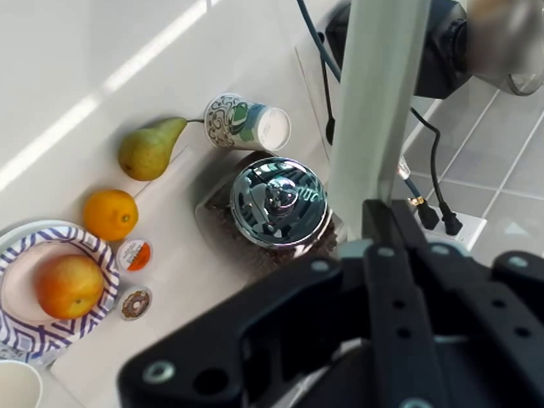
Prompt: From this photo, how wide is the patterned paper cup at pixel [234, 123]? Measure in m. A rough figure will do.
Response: 0.07

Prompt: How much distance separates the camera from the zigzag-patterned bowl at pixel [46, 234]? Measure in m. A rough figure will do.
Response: 0.56

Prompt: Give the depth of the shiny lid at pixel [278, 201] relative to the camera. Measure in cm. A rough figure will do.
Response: 62

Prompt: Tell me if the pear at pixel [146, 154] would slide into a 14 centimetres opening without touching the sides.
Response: yes

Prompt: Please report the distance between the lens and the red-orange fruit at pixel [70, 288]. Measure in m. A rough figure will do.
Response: 0.56

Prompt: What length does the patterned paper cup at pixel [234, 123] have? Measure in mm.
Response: 134

